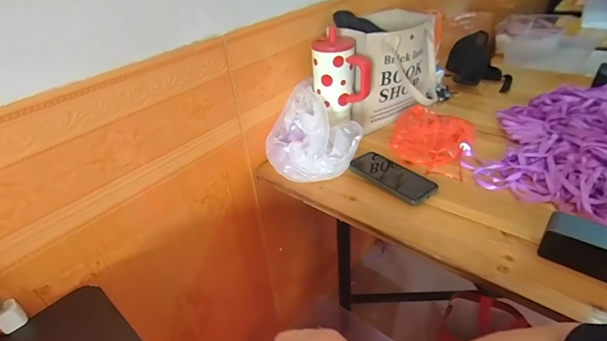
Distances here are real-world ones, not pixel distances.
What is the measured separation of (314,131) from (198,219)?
279 millimetres

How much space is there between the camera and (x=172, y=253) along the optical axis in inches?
25.44

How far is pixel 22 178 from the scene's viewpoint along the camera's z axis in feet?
1.412

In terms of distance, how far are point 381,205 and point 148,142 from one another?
0.402m

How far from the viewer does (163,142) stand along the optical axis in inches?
21.97

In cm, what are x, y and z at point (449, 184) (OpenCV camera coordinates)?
(26.3, 2.6, 63.0)

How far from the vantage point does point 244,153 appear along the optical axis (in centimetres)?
70.2

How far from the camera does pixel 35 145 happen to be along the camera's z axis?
16.86 inches

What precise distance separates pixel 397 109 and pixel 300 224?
0.406m

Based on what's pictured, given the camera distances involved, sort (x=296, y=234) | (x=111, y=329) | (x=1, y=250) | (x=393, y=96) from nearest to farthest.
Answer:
(x=1, y=250), (x=111, y=329), (x=393, y=96), (x=296, y=234)

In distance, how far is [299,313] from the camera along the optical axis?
3.605ft

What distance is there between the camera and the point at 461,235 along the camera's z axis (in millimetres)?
537

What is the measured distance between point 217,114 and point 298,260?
57.3cm

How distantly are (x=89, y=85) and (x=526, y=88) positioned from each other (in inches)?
41.85

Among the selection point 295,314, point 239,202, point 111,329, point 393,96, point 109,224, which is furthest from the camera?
point 295,314

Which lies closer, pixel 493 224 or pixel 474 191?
pixel 493 224

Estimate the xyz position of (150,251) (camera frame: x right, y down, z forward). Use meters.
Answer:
(-0.264, 0.140, 0.602)

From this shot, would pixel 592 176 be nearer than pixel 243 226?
Yes

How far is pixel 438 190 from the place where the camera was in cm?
63.0

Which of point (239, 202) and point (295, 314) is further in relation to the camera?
point (295, 314)

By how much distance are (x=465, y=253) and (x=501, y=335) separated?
5.92 inches

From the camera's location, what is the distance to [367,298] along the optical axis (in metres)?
1.159

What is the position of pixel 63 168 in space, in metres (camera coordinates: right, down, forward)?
(-0.319, -0.002, 0.464)
